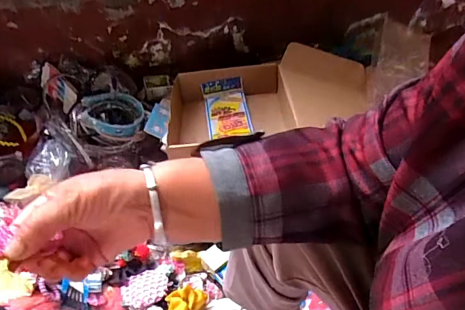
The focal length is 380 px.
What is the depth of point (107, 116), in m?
0.95
